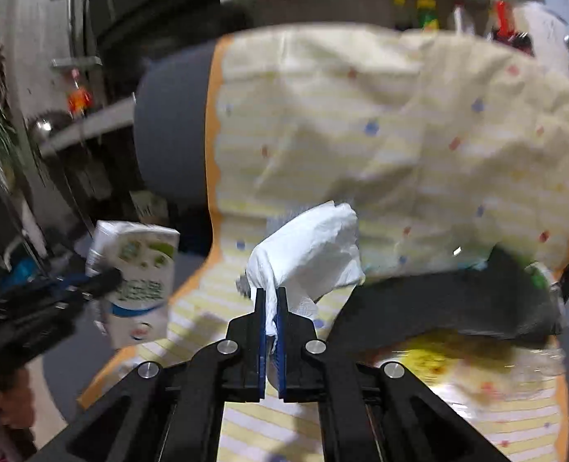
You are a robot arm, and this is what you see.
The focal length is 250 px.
Question: What's the distance to the spot at pixel 85,76 from the camera position?
Answer: approximately 901 mm

Question: please estimate depth for the spot at pixel 56,225
Answer: approximately 1128 mm

Question: Which one is more in the foreground, the spot at pixel 418,262 or the spot at pixel 139,203?
Answer: the spot at pixel 418,262

Question: The spot at pixel 121,227 is how far from the camera?
Answer: approximately 165 mm

Question: In this picture, how far from the camera is the spot at pixel 76,351?
Answer: approximately 231 mm

Question: The spot at pixel 209,73 — depth?
Answer: approximately 318 mm

